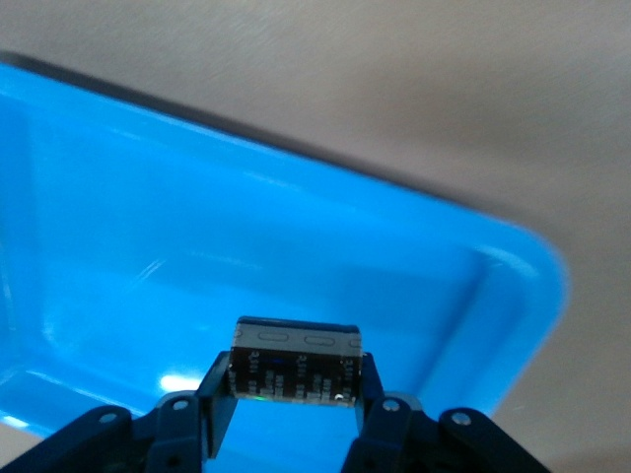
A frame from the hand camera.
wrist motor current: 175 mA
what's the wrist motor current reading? 175 mA
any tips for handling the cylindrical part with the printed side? Grip it gently around its body so you don't dent the casing or strain any leads.
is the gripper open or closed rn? It's partly closed, with a finger on each side of the printed part.
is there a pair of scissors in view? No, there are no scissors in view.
The capacitor at pixel 296,363 or the spot at pixel 610,196, farther from camera? It would be the spot at pixel 610,196.
Let me check the distance from the blue tray at pixel 128,246 to the capacitor at pixel 296,363. Use cm. Estimated: 15.0 centimeters.
